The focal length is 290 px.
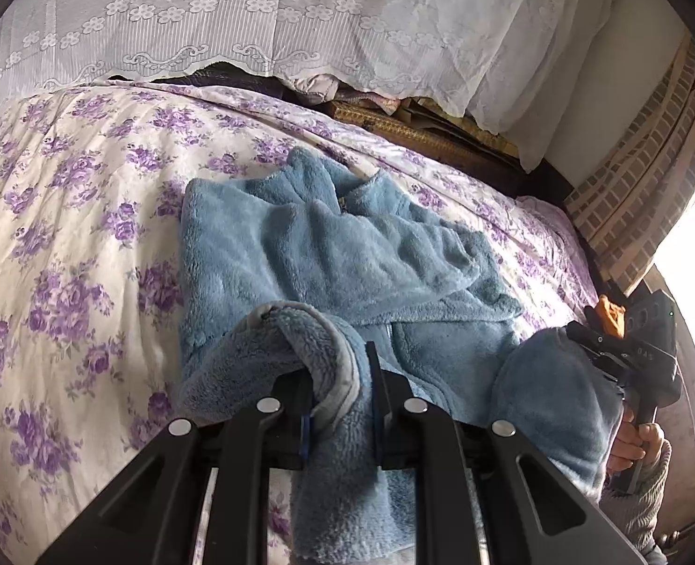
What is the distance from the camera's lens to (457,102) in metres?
0.520

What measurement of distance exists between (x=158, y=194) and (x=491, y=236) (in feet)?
1.569

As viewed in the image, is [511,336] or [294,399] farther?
[511,336]

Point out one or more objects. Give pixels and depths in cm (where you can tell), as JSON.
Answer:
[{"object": "brick-pattern wall", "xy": [648, 184]}, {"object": "brown patterned blanket", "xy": [415, 132], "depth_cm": 60.1}, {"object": "floral bedspread", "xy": [64, 254]}, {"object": "small blue fleece jacket", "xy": [326, 254], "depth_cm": 23.1}, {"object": "white lace cover", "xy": [298, 29]}]

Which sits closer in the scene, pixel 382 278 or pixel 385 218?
pixel 382 278

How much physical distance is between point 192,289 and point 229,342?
77 millimetres

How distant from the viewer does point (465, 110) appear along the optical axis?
54.1 centimetres

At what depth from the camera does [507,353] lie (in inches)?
10.50

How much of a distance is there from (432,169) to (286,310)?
42.9cm

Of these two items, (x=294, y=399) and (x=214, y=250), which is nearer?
(x=294, y=399)

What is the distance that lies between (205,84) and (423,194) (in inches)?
18.38

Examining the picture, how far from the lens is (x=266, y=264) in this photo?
217mm

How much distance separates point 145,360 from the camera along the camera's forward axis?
142 millimetres

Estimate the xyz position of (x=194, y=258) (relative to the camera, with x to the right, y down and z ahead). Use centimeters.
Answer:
(-10.3, -1.6, 17.3)

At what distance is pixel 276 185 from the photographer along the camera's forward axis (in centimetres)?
26.2

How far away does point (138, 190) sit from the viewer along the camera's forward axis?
205mm

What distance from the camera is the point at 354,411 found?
0.081m

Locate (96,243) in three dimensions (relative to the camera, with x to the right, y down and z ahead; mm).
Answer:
(-193, -29, 156)
